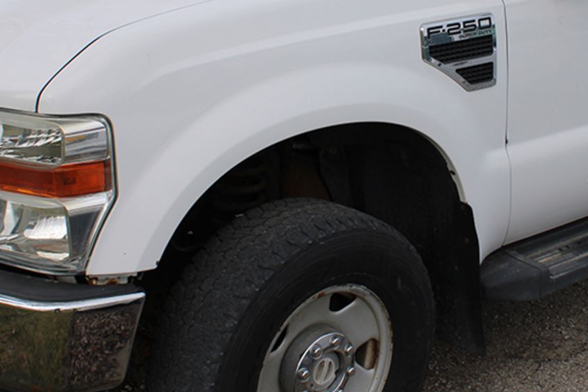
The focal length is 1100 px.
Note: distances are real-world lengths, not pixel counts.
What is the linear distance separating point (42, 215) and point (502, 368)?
6.42ft

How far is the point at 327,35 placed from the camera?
9.43 ft

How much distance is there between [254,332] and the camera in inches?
109

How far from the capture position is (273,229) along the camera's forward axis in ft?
9.28

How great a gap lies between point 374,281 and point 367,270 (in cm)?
6

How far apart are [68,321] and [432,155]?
3.96 feet

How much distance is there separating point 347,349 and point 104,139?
0.95 meters

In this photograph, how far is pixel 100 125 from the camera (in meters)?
2.54

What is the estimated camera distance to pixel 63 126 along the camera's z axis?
8.31ft

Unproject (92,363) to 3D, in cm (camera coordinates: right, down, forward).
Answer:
(-46, 38, 263)

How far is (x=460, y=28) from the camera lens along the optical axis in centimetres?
314

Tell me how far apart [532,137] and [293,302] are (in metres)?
1.07

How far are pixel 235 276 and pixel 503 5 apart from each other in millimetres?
1190

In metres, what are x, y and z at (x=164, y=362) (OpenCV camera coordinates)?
(-0.32, 0.41, 2.82)

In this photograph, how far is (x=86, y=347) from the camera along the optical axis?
2.61 meters

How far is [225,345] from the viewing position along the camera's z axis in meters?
2.72

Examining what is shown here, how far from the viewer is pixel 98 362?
8.64ft

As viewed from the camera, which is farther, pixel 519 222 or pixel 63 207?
pixel 519 222

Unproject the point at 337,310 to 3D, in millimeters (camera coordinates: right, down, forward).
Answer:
(124, 317, 3087)
